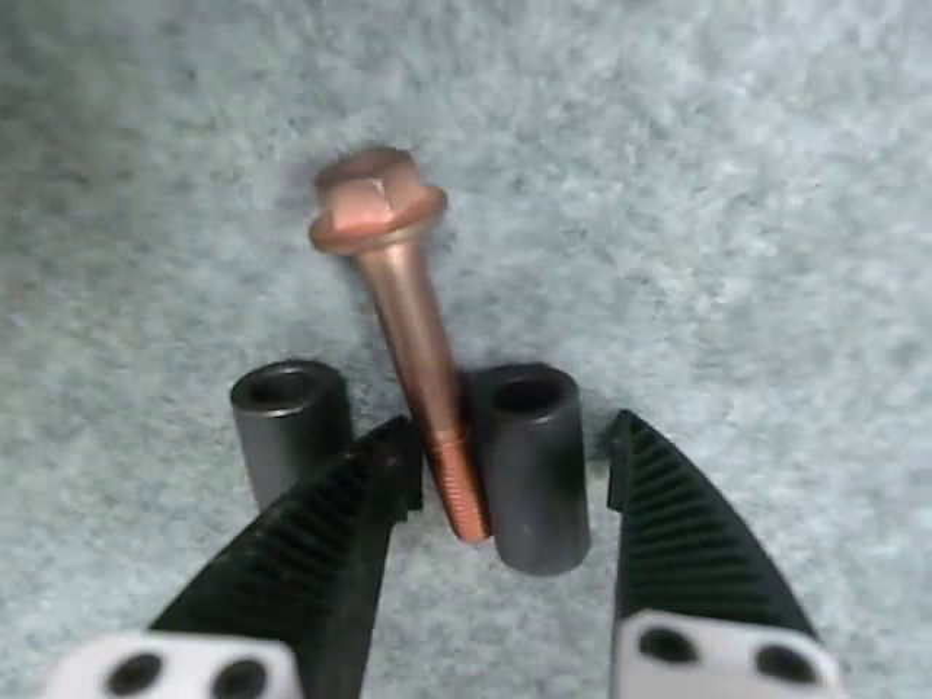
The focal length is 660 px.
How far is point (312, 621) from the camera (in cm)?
8.6
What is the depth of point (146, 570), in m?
0.148
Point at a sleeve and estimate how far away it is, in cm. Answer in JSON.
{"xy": [532, 466], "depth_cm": 11.2}
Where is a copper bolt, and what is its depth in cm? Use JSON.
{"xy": [415, 322], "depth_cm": 10.8}
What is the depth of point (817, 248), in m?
0.115
